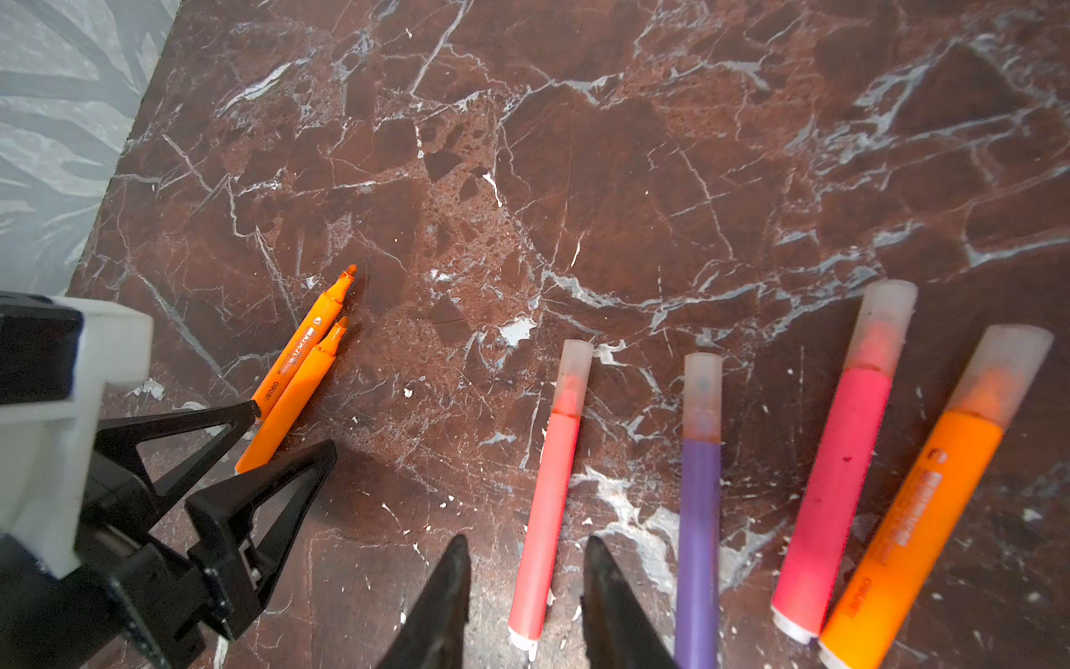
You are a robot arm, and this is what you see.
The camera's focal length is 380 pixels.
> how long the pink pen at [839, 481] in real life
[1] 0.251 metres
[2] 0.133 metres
2
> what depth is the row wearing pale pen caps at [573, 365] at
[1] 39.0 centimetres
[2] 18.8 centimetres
2
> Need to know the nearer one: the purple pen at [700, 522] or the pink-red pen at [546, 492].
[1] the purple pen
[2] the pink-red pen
1
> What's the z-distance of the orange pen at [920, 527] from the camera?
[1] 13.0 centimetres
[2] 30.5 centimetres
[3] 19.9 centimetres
1
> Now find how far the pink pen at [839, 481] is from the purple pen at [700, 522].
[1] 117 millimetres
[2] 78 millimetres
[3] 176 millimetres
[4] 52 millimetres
4
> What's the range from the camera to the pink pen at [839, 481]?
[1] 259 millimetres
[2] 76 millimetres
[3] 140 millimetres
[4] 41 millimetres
3
